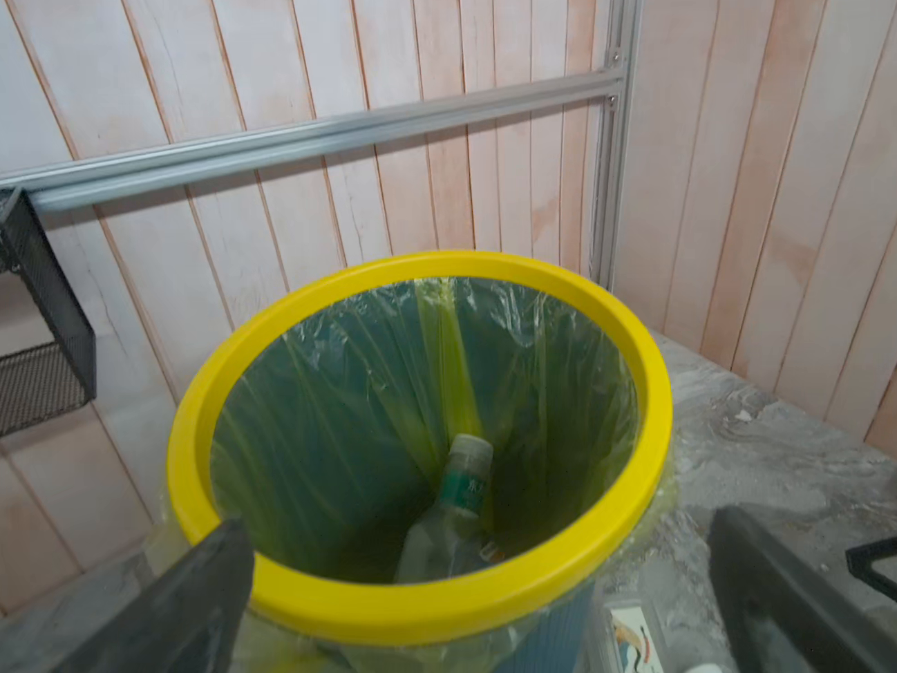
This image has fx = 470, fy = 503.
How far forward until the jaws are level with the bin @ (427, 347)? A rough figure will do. Approx. 0.28 meters.
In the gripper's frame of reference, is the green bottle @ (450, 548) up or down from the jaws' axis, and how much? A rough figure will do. Go 0.27 meters down.
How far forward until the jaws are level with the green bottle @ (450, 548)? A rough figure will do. Approx. 0.18 meters.
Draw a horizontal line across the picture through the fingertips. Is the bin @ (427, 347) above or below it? In the picture, the bin @ (427, 347) is above the fingertips.
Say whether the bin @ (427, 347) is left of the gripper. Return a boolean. true
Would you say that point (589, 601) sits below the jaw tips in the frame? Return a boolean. True.
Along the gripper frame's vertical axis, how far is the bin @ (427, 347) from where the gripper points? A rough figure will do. It's 0.15 meters down.
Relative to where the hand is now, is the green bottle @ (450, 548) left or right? It's left for the green bottle @ (450, 548).
